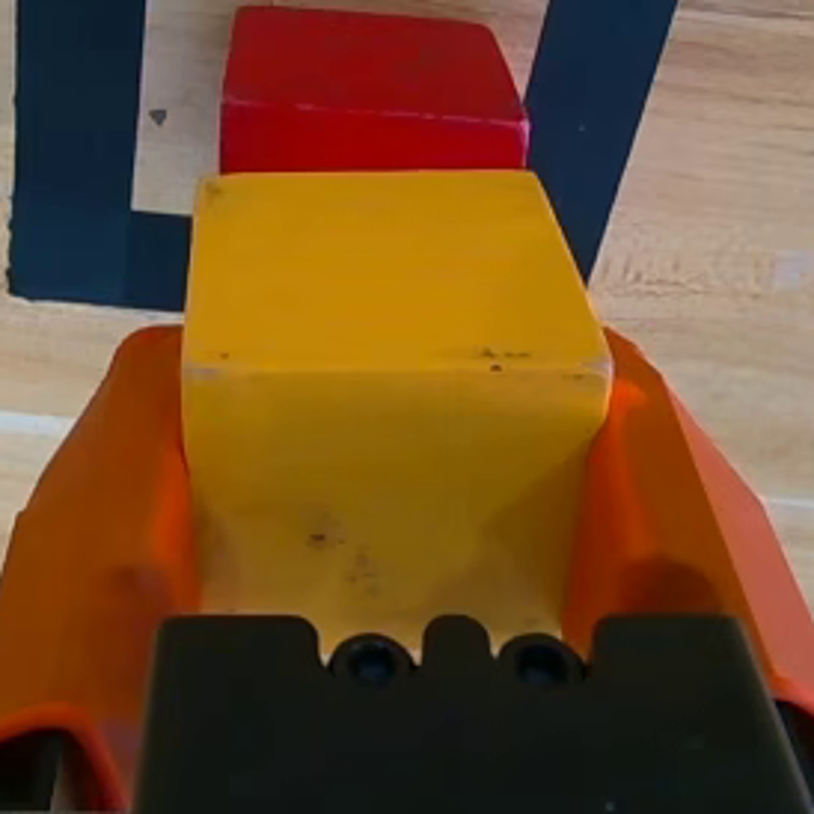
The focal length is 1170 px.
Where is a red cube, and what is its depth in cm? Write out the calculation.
Pixel: (366, 93)
Opposite edges: (224, 90), (515, 90)
Span in pixels = 515 - 224 = 291 px
Real span ≈ 4.0 cm
Depth = focal length × real span / span in pixels = 1170 × 4.0 / 291 = 16.1 cm
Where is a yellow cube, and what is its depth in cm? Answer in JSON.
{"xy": [393, 343], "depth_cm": 11.8}
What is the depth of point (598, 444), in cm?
12.0
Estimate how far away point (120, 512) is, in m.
0.108
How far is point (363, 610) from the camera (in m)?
0.133
